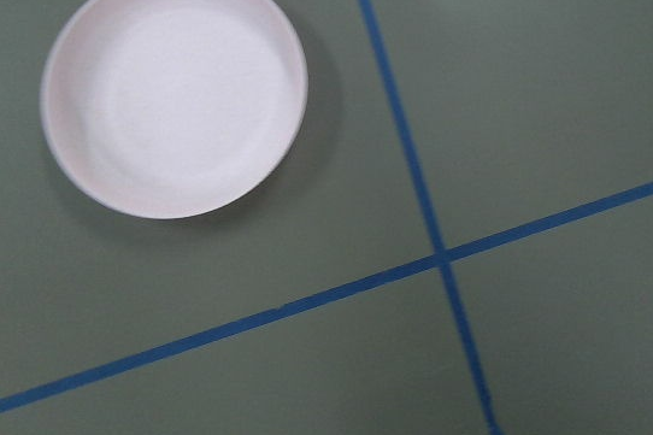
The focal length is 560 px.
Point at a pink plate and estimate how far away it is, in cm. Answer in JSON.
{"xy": [174, 82], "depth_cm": 46.1}
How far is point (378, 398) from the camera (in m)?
0.441
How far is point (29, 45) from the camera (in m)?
0.469
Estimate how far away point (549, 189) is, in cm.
46.5
